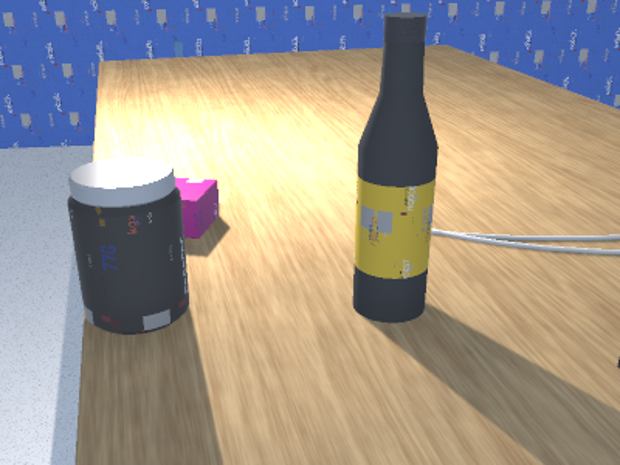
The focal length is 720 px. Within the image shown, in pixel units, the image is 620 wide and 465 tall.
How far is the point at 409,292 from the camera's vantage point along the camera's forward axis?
575mm

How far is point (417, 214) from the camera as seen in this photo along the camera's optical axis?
55.0 cm

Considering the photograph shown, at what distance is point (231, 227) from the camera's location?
0.768m

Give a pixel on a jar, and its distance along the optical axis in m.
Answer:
(129,244), 0.528 m

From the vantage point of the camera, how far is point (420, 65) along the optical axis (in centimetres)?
52.4

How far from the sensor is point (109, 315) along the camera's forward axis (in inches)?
21.71

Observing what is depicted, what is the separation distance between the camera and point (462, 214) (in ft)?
2.630

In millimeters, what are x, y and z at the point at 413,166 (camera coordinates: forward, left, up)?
(533, -74, 47)

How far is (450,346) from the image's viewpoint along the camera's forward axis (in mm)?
550

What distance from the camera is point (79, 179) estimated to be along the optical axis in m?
0.534

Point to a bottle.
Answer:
(396, 182)

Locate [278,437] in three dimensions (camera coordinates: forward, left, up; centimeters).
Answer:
(44.9, 2.0, -12.9)
